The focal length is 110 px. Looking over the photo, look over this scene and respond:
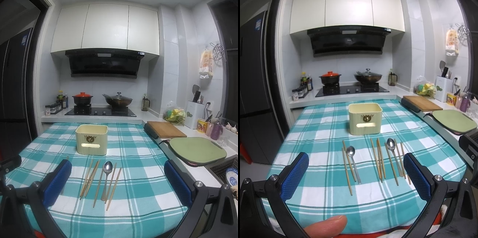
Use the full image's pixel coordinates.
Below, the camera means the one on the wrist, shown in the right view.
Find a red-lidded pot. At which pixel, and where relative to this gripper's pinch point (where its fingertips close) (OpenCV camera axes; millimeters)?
(330,76), offset (-288, -474, 956)

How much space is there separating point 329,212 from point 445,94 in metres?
1.232

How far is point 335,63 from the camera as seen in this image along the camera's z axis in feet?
4.390

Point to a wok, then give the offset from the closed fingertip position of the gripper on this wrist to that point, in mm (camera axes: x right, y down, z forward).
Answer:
[368,76], offset (99, -473, 965)

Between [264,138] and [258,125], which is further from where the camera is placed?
[264,138]

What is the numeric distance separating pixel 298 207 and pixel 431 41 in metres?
1.545

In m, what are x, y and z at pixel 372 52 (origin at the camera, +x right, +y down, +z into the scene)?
(0.196, -0.903, 1.338)

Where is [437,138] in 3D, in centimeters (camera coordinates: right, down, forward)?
(43.8, 10.3, 50.8)

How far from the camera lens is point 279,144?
3.277 ft

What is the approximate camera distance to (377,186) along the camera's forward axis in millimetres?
309

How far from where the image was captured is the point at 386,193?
11.12 inches

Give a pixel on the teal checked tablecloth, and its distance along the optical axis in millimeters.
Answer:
(323, 132), 594 millimeters

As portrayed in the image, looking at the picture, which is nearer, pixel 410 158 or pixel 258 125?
pixel 410 158

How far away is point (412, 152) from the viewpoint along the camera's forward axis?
0.443 metres

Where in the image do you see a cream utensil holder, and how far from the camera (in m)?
[365,119], 0.529 m

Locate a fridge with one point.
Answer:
[246, 91]

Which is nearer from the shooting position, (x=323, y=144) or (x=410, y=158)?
(x=410, y=158)

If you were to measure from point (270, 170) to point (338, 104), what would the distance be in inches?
29.17

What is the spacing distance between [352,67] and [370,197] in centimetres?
145.6

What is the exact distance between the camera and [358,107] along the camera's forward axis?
2.074 ft

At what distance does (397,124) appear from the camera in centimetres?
65.7

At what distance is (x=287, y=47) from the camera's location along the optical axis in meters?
0.768
